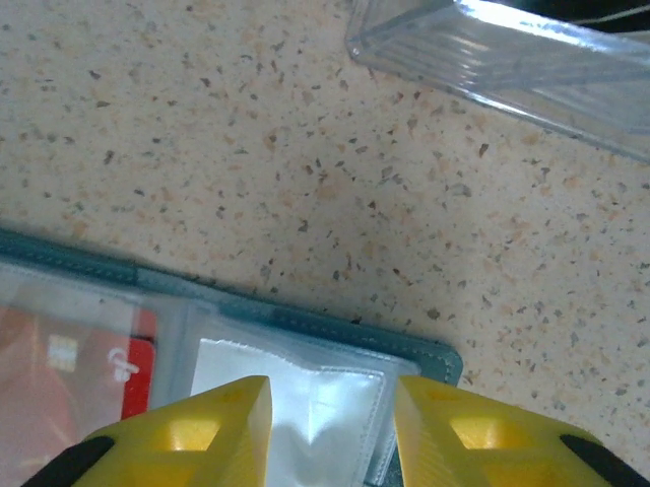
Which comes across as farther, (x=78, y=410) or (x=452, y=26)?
(x=78, y=410)

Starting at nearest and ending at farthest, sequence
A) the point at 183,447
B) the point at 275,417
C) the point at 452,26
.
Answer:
the point at 183,447 < the point at 452,26 < the point at 275,417

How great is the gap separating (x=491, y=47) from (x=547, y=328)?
0.080 metres

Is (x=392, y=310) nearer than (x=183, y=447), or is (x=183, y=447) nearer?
(x=183, y=447)

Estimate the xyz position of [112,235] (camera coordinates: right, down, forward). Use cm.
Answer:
(-6.4, -0.4, 11.8)

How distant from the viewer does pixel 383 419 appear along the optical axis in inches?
4.79

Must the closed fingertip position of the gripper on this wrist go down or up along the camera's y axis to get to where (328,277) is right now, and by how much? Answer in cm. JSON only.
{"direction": "up", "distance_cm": 2.6}

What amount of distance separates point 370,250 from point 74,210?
0.290 ft

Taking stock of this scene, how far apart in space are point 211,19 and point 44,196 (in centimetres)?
7.1

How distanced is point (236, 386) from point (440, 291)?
0.209ft

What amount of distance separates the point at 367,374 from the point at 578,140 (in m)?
0.087

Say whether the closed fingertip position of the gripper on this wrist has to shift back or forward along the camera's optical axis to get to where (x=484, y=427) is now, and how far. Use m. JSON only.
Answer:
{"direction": "back", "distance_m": 0.022}

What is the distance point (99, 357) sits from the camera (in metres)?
0.117

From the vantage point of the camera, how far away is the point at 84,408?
0.392 ft

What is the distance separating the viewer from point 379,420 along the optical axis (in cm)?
12.2

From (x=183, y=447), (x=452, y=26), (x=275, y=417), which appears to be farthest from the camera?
(x=275, y=417)

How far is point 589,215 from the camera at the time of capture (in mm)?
108

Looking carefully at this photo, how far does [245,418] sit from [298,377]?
4.9cm

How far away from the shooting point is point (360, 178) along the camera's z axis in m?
0.110

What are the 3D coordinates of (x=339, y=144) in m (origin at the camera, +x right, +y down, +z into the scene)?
(0.004, -0.028, 0.108)

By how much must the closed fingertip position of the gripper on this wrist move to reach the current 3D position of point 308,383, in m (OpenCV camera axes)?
(-0.007, 0.006, 0.025)

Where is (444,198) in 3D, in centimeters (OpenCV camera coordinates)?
(3.3, -1.4, 11.0)

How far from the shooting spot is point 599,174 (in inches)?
4.15

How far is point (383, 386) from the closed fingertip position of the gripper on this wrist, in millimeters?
32

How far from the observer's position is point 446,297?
116 millimetres

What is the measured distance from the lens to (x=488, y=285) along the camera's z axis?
11.5cm
